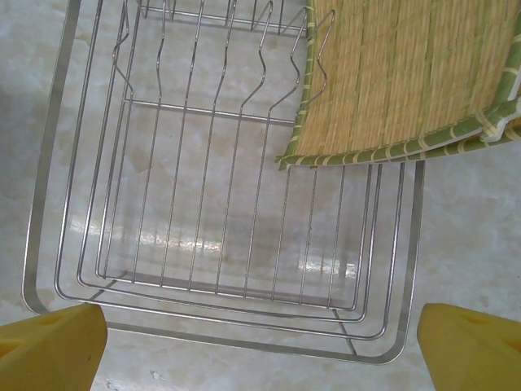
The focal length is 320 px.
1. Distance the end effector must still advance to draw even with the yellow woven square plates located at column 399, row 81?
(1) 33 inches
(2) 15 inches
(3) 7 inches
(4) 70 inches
3
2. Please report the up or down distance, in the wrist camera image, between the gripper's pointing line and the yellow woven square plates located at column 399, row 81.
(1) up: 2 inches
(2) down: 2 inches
1
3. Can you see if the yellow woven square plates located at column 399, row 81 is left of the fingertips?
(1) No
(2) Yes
1
